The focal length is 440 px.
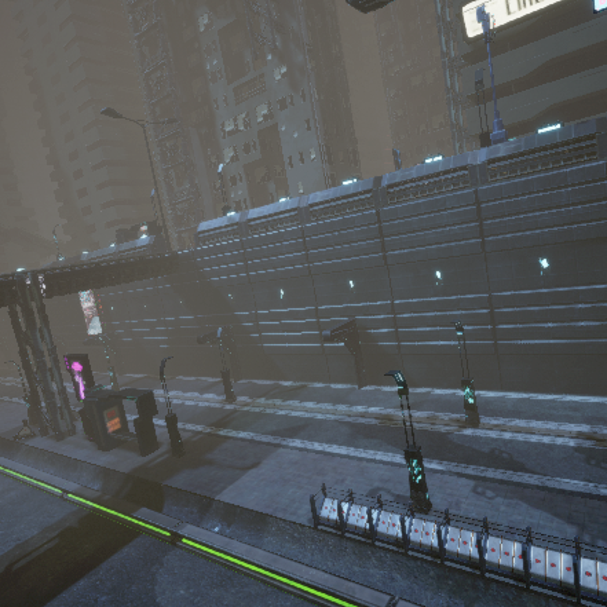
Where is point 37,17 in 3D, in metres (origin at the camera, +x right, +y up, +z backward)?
(-42.14, 45.38, -68.47)

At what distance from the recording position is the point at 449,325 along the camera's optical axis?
27277 mm

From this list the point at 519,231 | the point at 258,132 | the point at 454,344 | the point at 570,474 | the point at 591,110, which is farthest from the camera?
the point at 258,132

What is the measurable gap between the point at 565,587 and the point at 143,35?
63.3 meters

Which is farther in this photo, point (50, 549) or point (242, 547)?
point (50, 549)

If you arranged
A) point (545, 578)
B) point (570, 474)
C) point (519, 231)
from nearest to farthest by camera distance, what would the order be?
1. point (545, 578)
2. point (570, 474)
3. point (519, 231)

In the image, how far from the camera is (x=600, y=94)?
3107cm

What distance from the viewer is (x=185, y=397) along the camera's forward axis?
3619 cm

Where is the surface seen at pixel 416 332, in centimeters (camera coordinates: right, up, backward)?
(722, -185, -2850)

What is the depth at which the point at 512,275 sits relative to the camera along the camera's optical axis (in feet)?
81.5

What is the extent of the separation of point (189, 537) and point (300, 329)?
58.9ft

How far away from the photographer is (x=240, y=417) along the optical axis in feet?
96.8

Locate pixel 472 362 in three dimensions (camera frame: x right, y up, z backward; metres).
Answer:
(10.27, -3.60, -27.11)

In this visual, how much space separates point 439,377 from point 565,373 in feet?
22.7

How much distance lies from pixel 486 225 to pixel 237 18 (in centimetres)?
3967

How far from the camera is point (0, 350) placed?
65.1 metres

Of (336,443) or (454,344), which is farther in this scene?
(454,344)

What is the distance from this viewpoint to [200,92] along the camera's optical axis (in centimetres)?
5312

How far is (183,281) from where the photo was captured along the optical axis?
132 ft

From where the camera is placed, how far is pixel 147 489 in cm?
2274

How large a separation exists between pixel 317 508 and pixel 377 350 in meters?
14.1

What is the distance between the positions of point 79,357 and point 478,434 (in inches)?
961

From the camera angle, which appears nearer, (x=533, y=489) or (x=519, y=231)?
(x=533, y=489)
